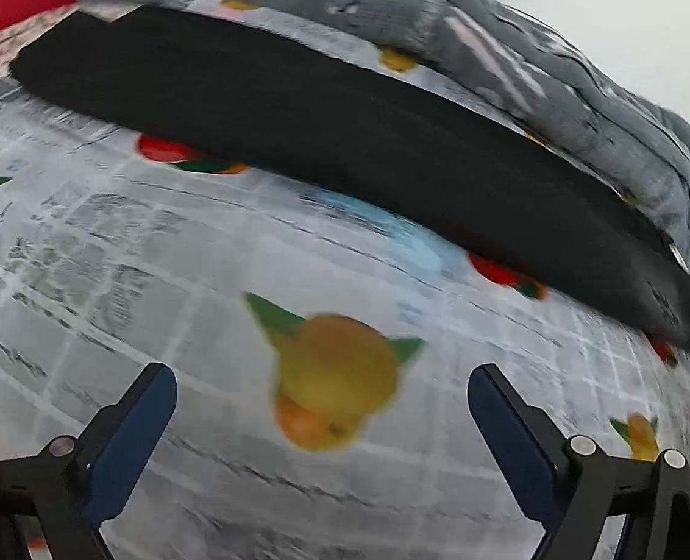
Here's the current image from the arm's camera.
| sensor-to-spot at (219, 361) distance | 13.6 cm |
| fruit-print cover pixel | (86, 267) |
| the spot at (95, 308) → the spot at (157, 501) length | 7.9 cm |
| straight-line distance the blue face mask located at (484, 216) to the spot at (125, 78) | No blue face mask visible |
